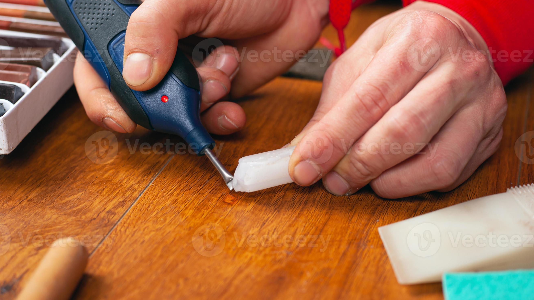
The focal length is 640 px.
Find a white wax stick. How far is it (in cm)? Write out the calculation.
Position in the image: (263, 170)
Opposite edges: (232, 183), (294, 150)
Size in the image = √((294 - 232)² + (183 - 150)²) = 70 px
Physical size ≈ 3.3 cm
Depth = focal length × physical size / size in the image = 640 × 3.3 / 70 = 30.2 cm
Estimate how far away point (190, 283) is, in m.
0.265
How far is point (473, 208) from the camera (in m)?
0.288
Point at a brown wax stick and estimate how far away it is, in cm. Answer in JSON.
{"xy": [6, 25], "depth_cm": 40.4}
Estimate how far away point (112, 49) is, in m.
0.328
